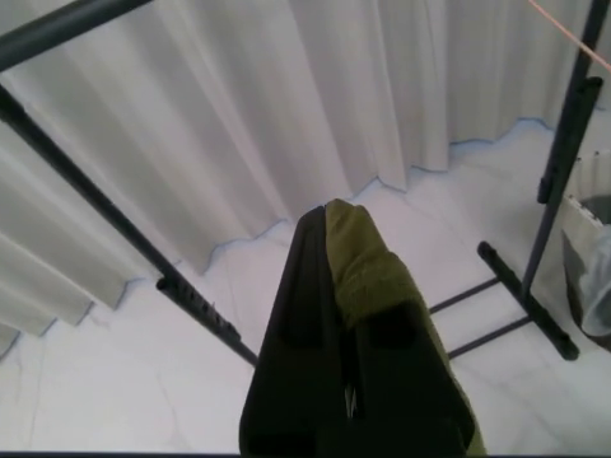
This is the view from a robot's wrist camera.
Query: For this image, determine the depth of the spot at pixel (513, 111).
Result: The camera is 153.1 cm from the spot at pixel (513, 111).
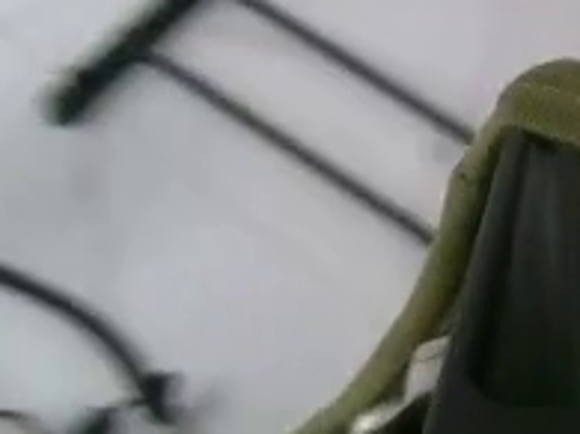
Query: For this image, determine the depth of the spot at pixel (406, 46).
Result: The camera is 129.2 cm from the spot at pixel (406, 46).
